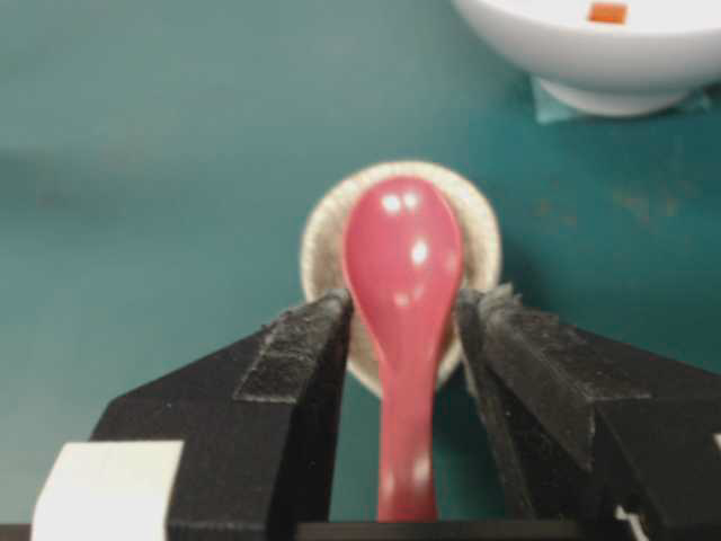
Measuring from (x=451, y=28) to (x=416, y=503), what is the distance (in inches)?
9.57

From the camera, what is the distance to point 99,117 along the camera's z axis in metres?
0.337

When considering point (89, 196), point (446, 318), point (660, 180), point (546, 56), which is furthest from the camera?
point (89, 196)

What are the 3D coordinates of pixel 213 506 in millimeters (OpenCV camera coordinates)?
(-14, 23, 73)

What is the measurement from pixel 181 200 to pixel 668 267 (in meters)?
0.184

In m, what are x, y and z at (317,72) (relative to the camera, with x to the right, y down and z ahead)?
(-0.018, -0.096, 0.336)

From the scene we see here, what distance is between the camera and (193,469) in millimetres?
79

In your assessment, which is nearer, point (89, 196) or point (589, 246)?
point (589, 246)

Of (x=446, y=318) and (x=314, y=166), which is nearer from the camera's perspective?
(x=446, y=318)

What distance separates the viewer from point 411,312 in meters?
0.205

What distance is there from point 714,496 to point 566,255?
184mm

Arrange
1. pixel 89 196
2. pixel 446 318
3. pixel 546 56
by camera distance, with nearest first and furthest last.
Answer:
pixel 446 318, pixel 546 56, pixel 89 196

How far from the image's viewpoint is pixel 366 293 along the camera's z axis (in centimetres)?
21.5

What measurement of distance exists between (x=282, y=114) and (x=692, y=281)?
179 millimetres

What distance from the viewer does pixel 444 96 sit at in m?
0.314

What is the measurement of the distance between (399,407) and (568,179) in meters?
0.134

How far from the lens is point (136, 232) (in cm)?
28.6

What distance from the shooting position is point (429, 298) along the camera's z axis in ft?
0.680

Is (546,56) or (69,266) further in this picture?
(69,266)

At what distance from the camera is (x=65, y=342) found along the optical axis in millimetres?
256

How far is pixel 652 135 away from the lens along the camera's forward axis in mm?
283

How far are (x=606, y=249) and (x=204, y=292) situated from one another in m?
0.142

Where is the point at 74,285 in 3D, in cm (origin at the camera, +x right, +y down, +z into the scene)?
(-10.5, 0.2, 27.3)
